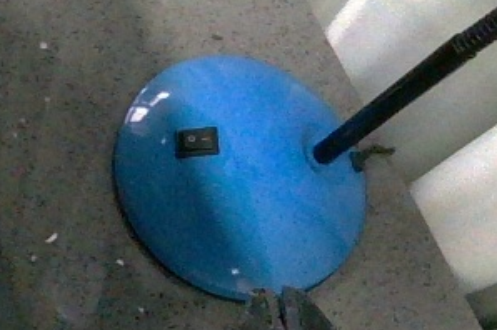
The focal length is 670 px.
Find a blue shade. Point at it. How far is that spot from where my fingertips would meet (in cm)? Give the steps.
Where the fingertips would meet: pixel (258, 309), depth: about 10.0 cm
Blue shade: pixel (247, 219), depth: about 32.3 cm
Forward = object depth - fingertip depth = 32.3 - 10.0 = 22.3 cm
Right of the fingertips: about 1.2 cm
Down from the fingertips: about 0.6 cm
Straight-line distance = sqrt(forward^2 + right^2 + down^2) = sqrt(22.3^2 + 1.2^2 + 0.6^2) = 22.3 cm
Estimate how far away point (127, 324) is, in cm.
30.4
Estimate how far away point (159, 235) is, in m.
0.32
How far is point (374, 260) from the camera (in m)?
0.36
